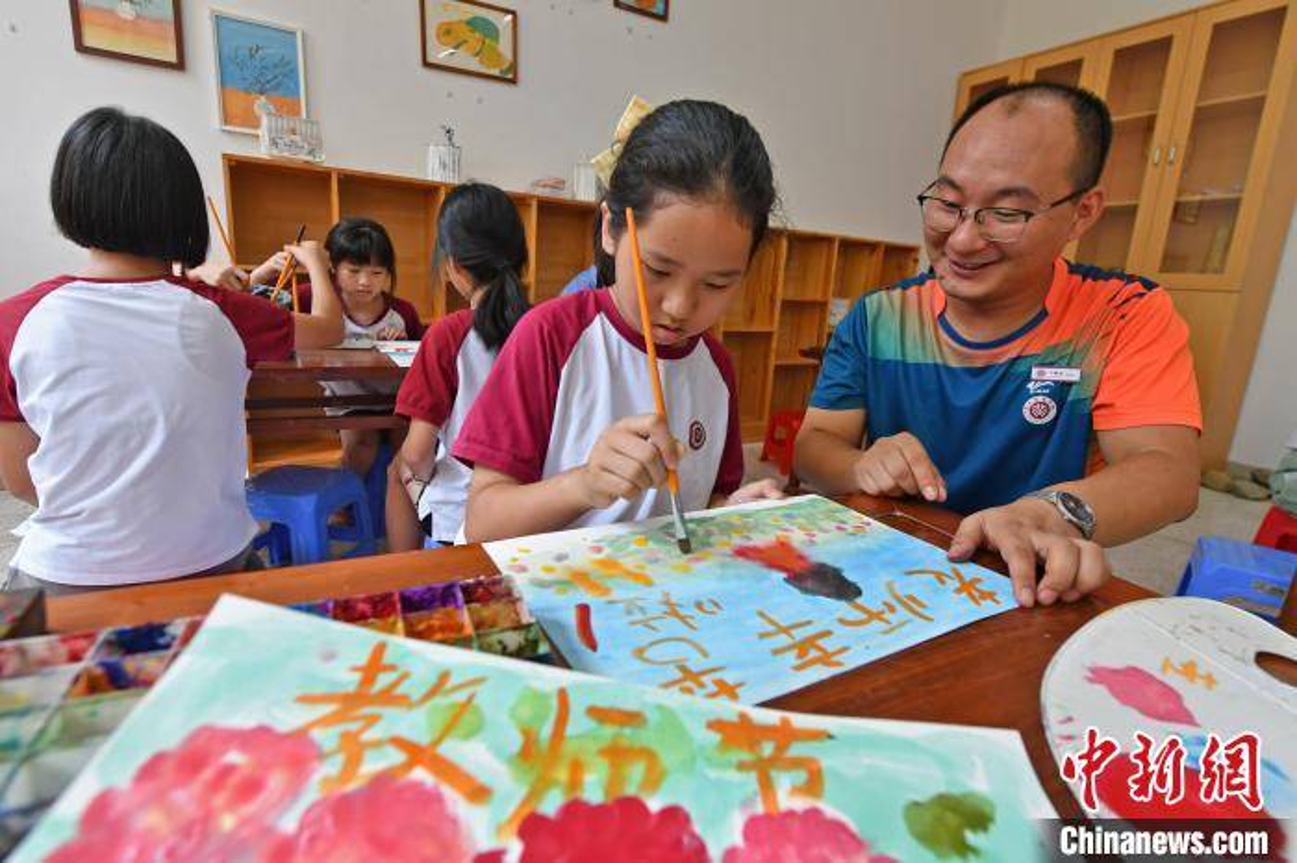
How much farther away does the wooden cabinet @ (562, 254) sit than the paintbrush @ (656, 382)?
2556 mm
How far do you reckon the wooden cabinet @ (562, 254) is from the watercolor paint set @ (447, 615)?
2924 mm
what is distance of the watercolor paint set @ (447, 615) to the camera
470 mm
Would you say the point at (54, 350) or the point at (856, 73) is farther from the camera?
the point at (856, 73)
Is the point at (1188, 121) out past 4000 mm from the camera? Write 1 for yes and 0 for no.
0
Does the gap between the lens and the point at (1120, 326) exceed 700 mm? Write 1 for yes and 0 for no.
1
